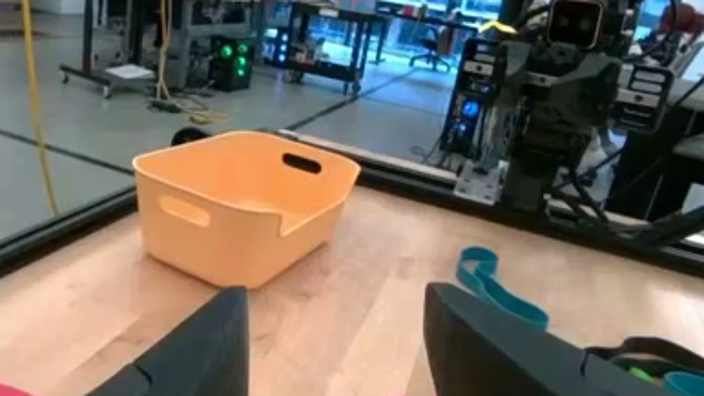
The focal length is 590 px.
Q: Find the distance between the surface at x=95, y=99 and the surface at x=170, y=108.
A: Close to 54 centimetres.
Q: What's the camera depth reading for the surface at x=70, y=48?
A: Roughly 493 centimetres from the viewpoint.
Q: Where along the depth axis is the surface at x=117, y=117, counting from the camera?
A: Around 370 centimetres.
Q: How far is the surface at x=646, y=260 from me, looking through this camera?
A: 71 centimetres.
